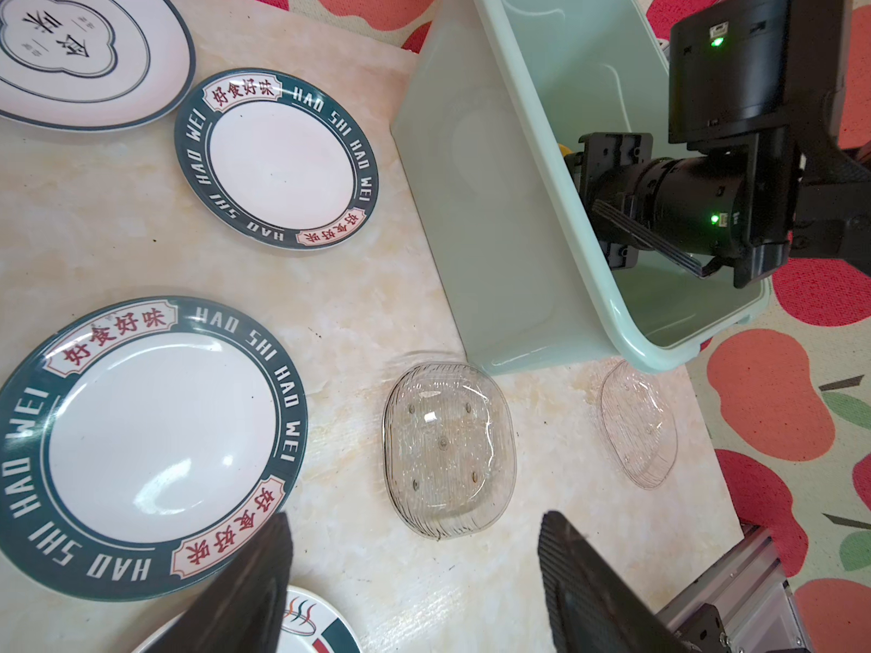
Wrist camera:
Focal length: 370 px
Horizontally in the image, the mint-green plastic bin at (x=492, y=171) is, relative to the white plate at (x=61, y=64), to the right.
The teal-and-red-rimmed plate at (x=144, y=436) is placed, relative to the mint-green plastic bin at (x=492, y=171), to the left in this shot.
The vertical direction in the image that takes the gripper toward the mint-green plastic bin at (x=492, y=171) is up.
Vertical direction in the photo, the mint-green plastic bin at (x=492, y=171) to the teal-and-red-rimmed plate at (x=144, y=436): down.
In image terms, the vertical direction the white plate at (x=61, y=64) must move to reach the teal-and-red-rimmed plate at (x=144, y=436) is down.
